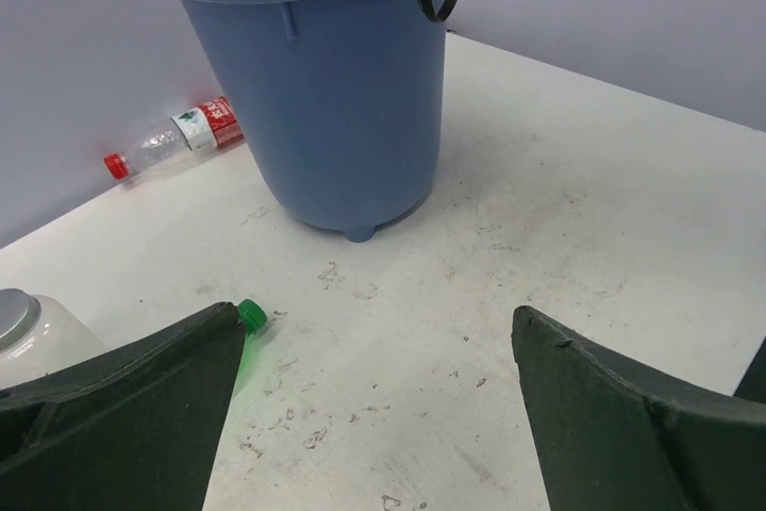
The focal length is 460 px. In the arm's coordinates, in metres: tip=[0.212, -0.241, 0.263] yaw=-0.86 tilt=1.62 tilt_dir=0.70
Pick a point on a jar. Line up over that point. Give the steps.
Jar: at (21, 340)
Going straight down, the gripper lands: below the image
Offset right in the image ≈ -0.272 m
Offset up in the image ≈ 0.088 m
Image right, in the arm's axes = (cos(yaw), sin(yaw)) = (cos(-0.86), sin(-0.86)) = (0.652, -0.758)
Image up, in the arm's axes = (-sin(yaw), cos(yaw)) = (0.758, 0.652)
Move = offset right × image right + offset up × image up = -0.272 × (0.652, -0.758) + 0.088 × (0.758, 0.652) = (-0.111, 0.264) m
New position = tip + move = (0.212, -0.241) + (-0.111, 0.264) = (0.101, 0.023) m
Distance to move = √((-0.111)² + 0.264²) = 0.286 m
Lined up to begin with (within 0.02 m)? 0.286 ≥ 0.02, so no
